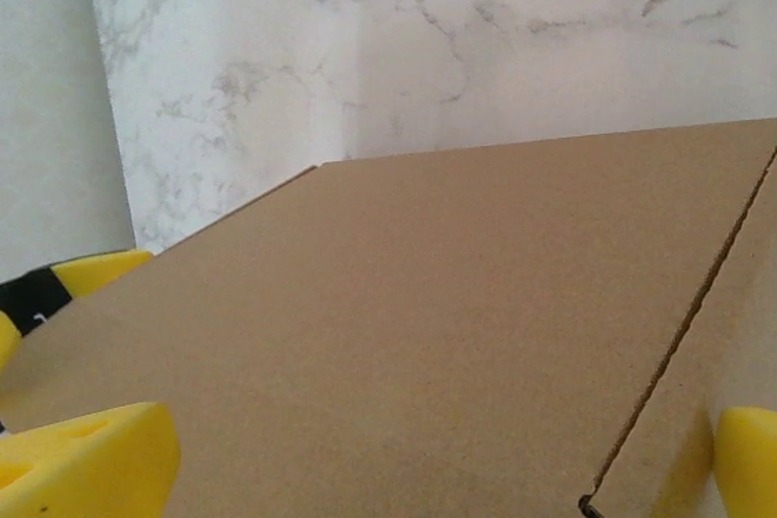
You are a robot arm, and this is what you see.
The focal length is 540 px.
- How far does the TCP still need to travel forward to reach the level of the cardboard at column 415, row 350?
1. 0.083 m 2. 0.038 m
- 2
